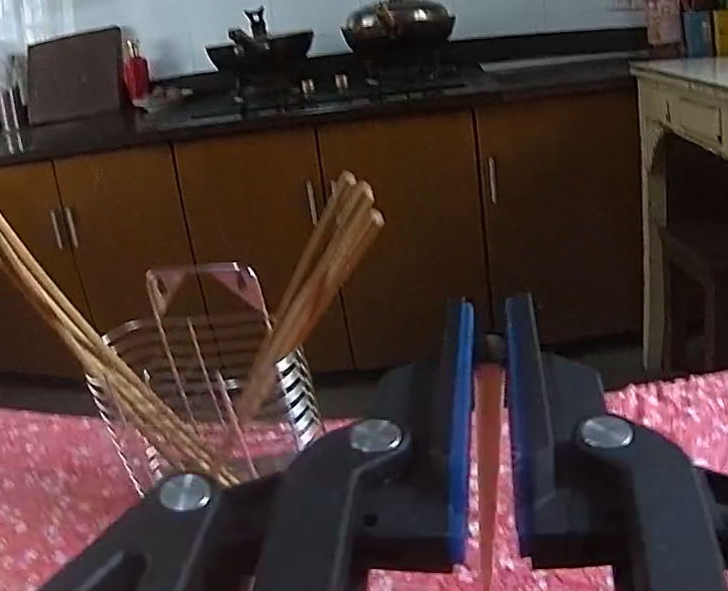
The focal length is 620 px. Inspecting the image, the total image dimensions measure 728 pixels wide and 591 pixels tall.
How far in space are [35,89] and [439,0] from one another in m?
1.445

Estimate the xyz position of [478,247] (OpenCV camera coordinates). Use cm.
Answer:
(27.4, -11.4, 146.6)

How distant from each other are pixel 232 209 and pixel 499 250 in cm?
65.5

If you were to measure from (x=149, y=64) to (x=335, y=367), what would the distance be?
116.0cm

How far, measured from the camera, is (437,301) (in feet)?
5.044

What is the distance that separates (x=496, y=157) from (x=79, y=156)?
1.057 meters

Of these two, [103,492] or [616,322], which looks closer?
[103,492]

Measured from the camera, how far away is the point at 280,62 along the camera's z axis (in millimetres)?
1519

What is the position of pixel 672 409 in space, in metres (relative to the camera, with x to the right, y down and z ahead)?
(0.232, 0.098, 0.431)

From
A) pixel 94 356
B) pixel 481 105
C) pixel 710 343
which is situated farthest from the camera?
pixel 481 105

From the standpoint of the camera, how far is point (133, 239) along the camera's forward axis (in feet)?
5.025

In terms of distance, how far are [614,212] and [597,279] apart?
0.183 meters

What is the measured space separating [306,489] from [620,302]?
157.7cm

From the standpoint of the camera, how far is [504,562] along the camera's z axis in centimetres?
33.9

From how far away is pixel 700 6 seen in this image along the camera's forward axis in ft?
4.976

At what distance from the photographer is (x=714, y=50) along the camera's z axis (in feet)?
4.943

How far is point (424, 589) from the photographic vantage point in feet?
1.087

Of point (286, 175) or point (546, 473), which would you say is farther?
point (286, 175)

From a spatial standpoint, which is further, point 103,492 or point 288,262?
point 288,262

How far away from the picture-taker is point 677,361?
132.5 centimetres

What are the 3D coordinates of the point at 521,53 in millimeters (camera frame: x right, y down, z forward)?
(476, -742, 1748)

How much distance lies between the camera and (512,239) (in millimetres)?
1451

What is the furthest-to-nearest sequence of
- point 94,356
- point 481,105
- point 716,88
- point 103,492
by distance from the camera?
point 481,105 > point 716,88 > point 103,492 > point 94,356
